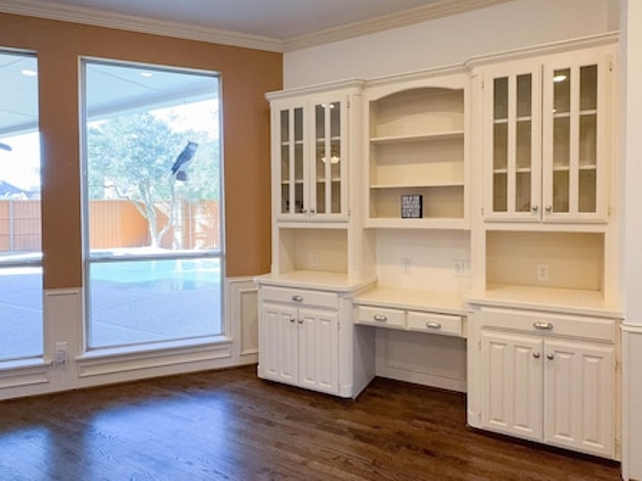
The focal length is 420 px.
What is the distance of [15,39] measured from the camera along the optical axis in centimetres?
319

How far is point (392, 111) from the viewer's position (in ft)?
10.9

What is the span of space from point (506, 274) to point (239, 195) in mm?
2354

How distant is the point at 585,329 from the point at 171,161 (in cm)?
339

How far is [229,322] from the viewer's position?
3906 millimetres

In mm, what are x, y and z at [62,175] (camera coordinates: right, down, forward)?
(-2049, -522, 3377)

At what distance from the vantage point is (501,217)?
264cm

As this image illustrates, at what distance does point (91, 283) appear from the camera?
3.57 meters

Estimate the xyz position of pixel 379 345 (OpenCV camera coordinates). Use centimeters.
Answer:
(51, 88, 359)

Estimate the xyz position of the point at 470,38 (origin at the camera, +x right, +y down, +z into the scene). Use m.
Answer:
(1.13, -1.53, 3.04)

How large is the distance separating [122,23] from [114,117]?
76 centimetres

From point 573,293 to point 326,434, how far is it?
184 cm

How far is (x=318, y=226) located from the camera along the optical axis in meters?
3.43

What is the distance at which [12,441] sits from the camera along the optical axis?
9.12ft

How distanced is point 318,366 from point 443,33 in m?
2.75

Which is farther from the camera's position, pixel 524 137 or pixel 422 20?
pixel 422 20

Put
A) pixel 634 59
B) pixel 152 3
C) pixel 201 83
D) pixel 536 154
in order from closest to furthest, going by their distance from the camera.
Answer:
pixel 634 59 → pixel 536 154 → pixel 152 3 → pixel 201 83

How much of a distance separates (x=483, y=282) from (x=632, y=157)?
3.69ft

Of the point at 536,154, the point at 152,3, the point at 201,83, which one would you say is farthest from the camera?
the point at 201,83

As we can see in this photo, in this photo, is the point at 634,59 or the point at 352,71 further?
the point at 352,71

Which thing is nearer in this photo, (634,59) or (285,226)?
(634,59)

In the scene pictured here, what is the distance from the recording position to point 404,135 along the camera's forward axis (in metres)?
3.18

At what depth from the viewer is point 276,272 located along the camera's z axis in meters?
3.68
